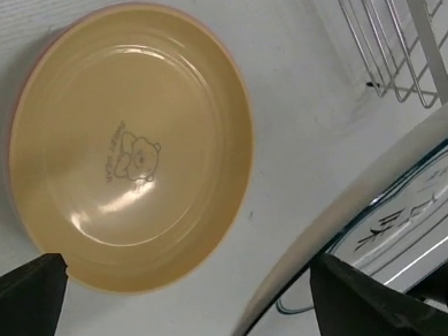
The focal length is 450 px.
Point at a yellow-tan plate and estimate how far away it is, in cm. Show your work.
Location: (131, 151)
Edges: (130, 5), (130, 291)
Size in the image = 291 - 5 = 286 px
Actual size ≈ 19.2 cm
Depth = focal length × actual size / size in the image = 450 × 19.2 / 286 = 30.2 cm
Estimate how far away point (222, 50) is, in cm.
33.1
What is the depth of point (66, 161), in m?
0.295
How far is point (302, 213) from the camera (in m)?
0.502
